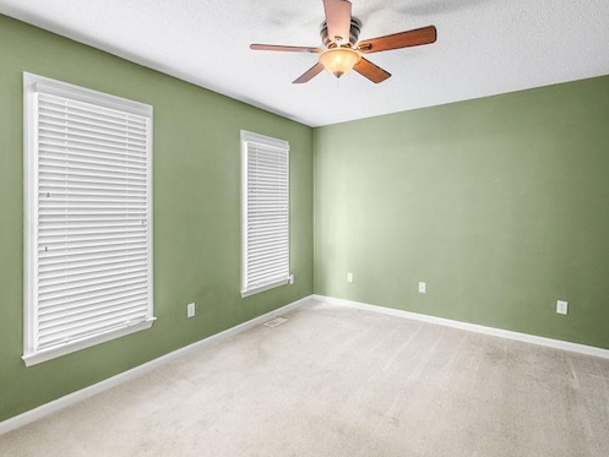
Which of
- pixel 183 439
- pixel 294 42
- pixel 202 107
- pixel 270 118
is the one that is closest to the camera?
pixel 183 439

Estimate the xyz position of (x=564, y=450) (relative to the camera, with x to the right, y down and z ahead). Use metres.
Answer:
(1.51, 1.29, 2.07)

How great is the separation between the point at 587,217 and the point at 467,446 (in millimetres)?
2580

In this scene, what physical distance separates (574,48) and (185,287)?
3.82 meters

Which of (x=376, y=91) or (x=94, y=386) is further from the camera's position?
(x=376, y=91)

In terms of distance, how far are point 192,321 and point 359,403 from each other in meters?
1.75

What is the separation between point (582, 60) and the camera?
9.40ft

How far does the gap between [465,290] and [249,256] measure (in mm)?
2542

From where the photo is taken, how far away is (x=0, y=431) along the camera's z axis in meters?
2.08

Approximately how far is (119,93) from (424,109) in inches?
132

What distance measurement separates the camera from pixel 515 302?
12.2 feet

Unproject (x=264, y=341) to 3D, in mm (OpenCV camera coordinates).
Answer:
(-437, 1192, 3607)

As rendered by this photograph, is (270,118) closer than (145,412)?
No

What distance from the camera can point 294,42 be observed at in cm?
247

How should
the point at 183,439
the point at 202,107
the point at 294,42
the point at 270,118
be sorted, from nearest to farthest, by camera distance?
the point at 183,439, the point at 294,42, the point at 202,107, the point at 270,118

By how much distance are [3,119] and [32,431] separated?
1.99 metres

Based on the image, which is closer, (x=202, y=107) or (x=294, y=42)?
(x=294, y=42)

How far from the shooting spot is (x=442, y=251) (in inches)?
164

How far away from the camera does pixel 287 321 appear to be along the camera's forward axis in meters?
4.22

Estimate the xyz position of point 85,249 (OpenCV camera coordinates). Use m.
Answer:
(-1.63, 0.15, 2.44)

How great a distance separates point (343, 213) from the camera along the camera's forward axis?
4.89m

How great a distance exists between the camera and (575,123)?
11.1ft

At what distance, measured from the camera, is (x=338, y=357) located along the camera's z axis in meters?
3.27
